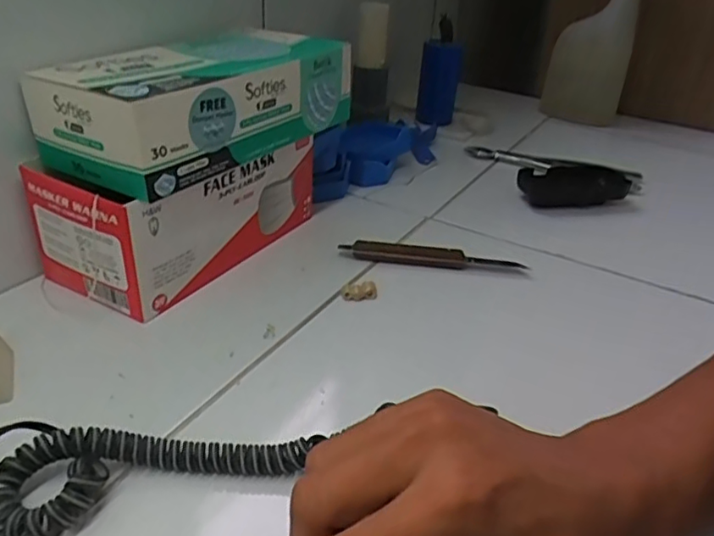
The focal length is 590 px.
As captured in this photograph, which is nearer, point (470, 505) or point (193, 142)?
point (470, 505)

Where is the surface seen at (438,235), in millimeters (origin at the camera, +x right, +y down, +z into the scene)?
(75, -30, 550)

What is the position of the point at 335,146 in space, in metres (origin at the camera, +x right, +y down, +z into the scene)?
(-0.020, -0.117, 0.570)

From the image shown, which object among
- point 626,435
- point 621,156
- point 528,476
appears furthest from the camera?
point 621,156

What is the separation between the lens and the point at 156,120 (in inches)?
13.23

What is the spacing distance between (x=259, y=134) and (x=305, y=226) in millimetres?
135

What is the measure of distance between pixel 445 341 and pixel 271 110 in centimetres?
24.7

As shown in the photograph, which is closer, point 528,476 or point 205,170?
point 528,476

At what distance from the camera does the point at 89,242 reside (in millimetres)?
380

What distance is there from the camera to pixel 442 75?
78.0cm

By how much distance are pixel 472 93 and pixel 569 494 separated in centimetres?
88.7

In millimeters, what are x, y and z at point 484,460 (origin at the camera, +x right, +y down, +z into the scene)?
(45, 68, 211)

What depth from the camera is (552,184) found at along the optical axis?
599mm

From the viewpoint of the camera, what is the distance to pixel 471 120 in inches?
31.37

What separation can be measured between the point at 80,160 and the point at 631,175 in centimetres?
56.3

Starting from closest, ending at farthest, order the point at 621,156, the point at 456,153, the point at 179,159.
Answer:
the point at 179,159 → the point at 456,153 → the point at 621,156

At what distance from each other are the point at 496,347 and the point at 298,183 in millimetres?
223

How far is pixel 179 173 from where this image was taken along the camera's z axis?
0.36m

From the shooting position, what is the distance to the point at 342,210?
56.8 centimetres

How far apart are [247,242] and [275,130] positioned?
0.10 m

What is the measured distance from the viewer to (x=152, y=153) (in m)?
0.34

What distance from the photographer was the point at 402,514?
0.645 feet

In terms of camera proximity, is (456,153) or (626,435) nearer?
(626,435)
